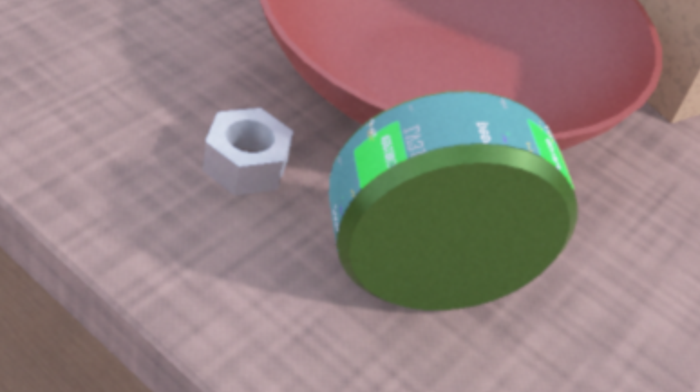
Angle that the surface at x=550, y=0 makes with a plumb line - 43 degrees
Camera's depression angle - 44 degrees
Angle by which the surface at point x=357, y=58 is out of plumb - 86 degrees
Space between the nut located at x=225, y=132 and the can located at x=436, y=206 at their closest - 3.5 cm
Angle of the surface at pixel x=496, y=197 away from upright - 0 degrees
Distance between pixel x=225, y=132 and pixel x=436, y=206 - 10.9 cm
